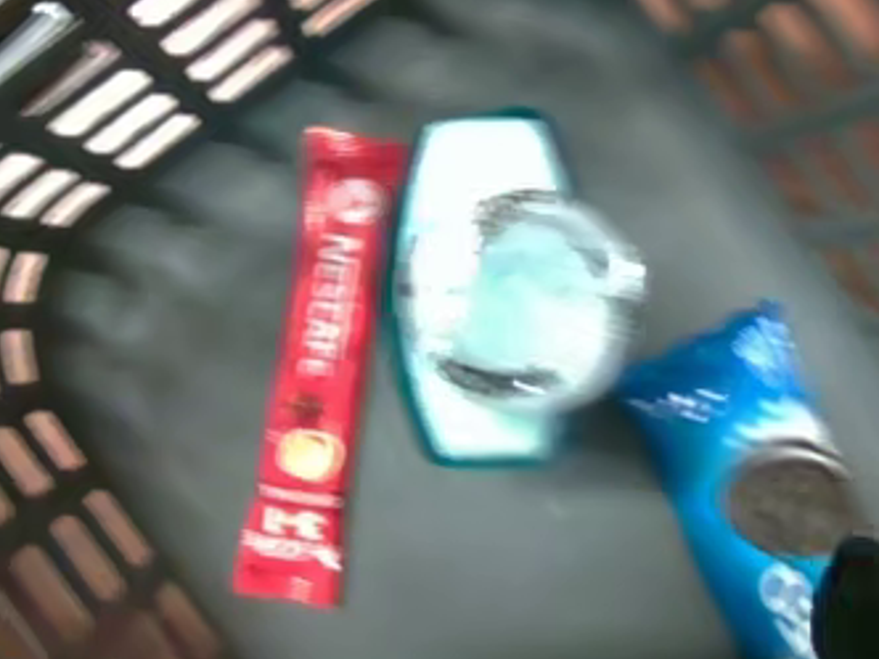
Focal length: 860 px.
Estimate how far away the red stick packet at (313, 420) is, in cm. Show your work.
Real span ≈ 15.6 cm
Opposite edges: (284, 599), (359, 137)
Span in pixels = √((359 − 284)² + (599 − 137)²) = 468 px
Depth = focal length × real span / span in pixels = 860 × 15.6 / 468 = 28.7 cm
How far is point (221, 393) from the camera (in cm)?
28.8
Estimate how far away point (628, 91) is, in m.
0.289
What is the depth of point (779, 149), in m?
0.263
